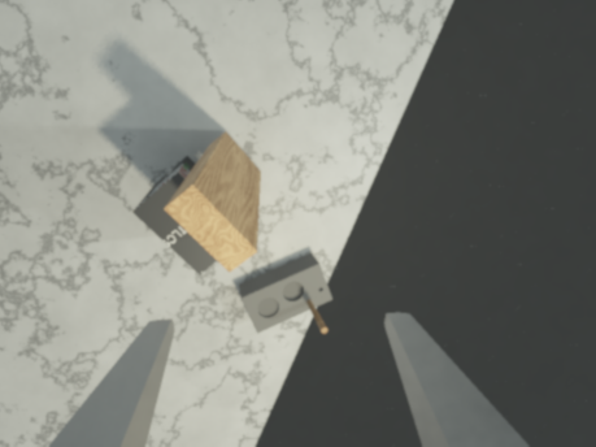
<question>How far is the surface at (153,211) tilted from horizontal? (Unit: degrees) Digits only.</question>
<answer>0</answer>
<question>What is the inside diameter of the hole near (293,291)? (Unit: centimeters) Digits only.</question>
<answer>2.5</answer>
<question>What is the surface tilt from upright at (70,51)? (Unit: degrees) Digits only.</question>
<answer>90</answer>
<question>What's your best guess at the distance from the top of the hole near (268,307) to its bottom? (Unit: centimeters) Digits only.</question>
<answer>0.4</answer>
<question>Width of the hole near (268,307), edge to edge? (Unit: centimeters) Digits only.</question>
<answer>2.5</answer>
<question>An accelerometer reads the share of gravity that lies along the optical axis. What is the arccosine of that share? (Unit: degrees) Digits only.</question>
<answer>23</answer>
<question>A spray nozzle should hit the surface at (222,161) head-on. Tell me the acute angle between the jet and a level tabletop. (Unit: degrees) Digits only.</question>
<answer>12</answer>
